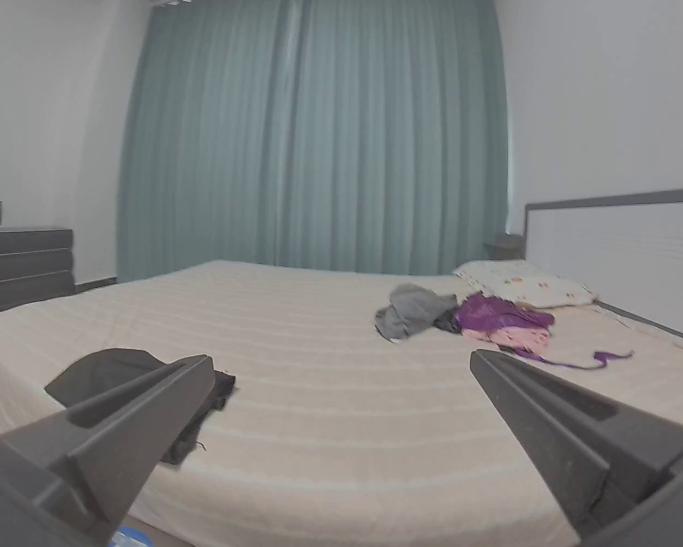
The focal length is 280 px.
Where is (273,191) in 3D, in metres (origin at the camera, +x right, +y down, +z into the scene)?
(-0.502, -0.587, 1.968)

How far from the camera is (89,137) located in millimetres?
1656

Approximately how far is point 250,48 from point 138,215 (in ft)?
5.697

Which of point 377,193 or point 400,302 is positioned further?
point 377,193

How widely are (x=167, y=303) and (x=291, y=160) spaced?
1.399 m

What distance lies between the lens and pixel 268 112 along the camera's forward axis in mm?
1858

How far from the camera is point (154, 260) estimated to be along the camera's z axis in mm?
2183

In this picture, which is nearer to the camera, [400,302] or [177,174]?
[400,302]

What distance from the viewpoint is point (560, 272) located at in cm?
119.7

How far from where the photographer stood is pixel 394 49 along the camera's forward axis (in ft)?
5.482

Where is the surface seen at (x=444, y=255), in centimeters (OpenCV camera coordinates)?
(72.6, -11.0, 194.4)

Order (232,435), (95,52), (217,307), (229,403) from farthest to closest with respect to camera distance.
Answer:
1. (95,52)
2. (217,307)
3. (229,403)
4. (232,435)

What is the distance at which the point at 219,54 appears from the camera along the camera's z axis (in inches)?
70.92

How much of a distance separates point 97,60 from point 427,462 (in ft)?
10.397

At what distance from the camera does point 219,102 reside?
6.166ft

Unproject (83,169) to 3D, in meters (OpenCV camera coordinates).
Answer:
(-2.129, -0.746, 1.688)

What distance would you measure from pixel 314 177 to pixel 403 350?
1.522m

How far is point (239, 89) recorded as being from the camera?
1844mm

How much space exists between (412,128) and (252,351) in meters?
1.776

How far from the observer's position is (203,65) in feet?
6.007

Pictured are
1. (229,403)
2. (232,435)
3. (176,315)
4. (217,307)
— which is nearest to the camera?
(232,435)

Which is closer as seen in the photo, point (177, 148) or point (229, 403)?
point (229, 403)

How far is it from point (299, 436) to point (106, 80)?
2.962m
